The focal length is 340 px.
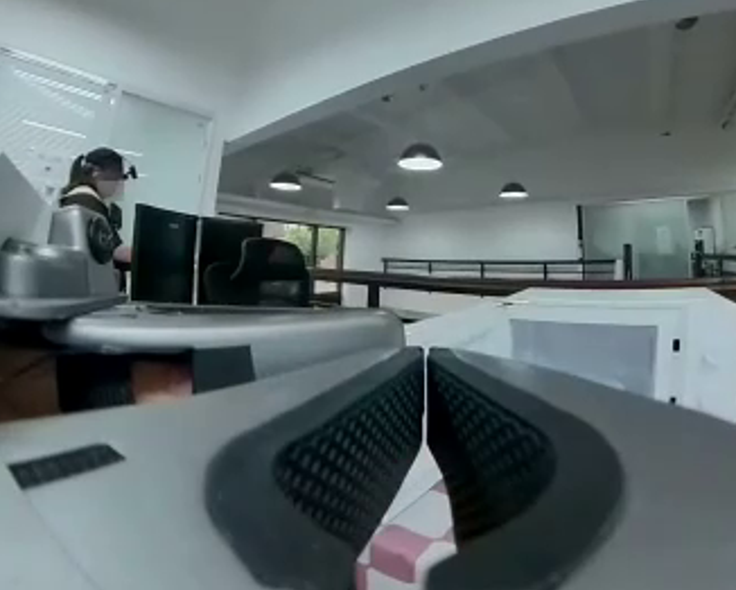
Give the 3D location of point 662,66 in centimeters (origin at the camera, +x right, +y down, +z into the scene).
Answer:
(349.3, -250.1, 247.7)

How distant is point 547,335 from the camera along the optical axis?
694mm

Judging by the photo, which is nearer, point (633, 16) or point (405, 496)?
point (405, 496)

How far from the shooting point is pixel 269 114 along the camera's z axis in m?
2.65

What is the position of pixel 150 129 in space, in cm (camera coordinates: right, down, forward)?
(-207.5, -136.0, 271.3)

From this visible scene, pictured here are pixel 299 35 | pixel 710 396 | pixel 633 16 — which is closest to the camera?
pixel 710 396

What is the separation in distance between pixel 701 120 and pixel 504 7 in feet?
16.97

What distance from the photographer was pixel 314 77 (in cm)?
222.3

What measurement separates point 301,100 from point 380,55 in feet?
2.68

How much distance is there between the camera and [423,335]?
48.4cm

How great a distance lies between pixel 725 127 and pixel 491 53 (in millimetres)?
5312

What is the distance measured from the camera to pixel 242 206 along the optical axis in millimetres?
5792

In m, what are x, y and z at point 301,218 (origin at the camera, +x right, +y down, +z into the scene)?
(-1.232, -1.346, 6.140)

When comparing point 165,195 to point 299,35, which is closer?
point 299,35

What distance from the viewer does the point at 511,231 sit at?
221.84 inches

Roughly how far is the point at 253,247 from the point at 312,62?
1.84 m

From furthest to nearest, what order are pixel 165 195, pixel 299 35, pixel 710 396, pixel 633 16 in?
1. pixel 165 195
2. pixel 299 35
3. pixel 633 16
4. pixel 710 396

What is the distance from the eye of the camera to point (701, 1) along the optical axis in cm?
62.0

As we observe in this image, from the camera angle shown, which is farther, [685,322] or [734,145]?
[734,145]

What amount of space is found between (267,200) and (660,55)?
6.33m

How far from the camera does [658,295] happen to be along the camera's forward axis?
577 mm

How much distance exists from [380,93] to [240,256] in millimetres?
1313

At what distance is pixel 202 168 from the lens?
310.9 centimetres
